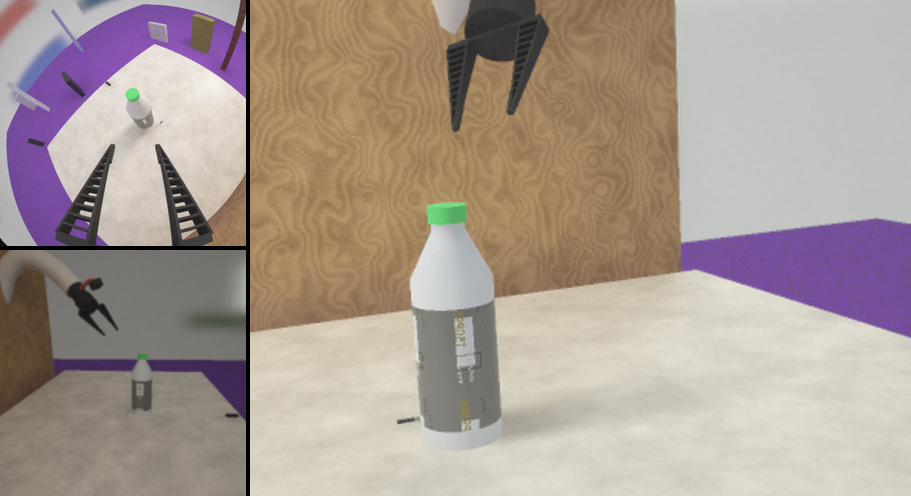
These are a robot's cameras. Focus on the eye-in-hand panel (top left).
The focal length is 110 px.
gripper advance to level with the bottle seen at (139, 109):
13.9 centimetres.
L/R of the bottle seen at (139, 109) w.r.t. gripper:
Right.
